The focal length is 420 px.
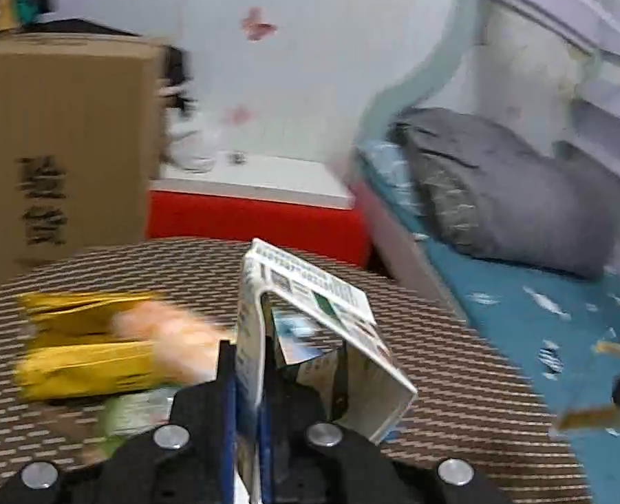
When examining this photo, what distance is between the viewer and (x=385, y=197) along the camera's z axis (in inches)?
57.79

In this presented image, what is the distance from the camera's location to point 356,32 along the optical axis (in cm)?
142.0

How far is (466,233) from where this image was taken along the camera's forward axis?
1185 millimetres

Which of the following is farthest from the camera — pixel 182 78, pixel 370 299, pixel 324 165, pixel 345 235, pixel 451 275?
pixel 324 165

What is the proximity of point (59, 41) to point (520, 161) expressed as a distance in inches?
57.30

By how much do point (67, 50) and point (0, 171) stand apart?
29.9cm

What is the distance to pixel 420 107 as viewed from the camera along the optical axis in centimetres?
161.4

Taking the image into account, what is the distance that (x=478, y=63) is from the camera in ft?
5.21

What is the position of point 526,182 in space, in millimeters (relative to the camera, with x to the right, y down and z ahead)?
(724, -222, 1256)

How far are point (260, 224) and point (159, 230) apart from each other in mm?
323

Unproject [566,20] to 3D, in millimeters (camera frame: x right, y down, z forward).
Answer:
(1252, -1042, 1488)

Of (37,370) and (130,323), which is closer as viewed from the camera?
(37,370)

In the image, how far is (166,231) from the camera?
1.27 m

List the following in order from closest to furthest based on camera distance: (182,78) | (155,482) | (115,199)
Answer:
(155,482), (115,199), (182,78)

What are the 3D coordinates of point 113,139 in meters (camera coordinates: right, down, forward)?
(-0.383, -0.225, 0.749)

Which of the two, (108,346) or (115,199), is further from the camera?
(115,199)

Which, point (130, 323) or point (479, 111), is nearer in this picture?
point (130, 323)

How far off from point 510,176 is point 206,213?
985 mm

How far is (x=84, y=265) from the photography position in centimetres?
35.8

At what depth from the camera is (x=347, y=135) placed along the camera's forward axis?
5.421 feet

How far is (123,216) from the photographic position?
0.86 m

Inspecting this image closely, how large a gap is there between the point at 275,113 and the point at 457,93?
0.79 metres

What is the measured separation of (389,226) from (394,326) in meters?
1.03
